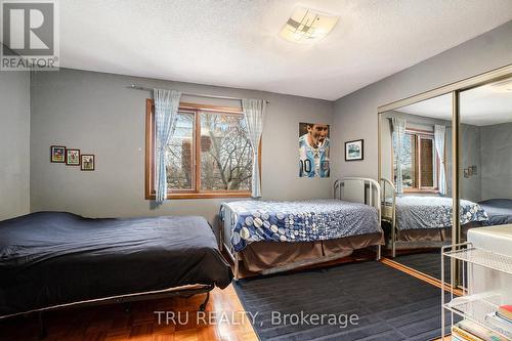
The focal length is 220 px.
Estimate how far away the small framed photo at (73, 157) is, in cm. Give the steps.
Endpoints: (72, 148), (72, 165)
True size ≈ 22.5 cm
Size in pixels = 165 - 148 = 17 px
Depth = focal length · true size / size in pixels = 220 · 22.5 / 17 = 291.2 cm
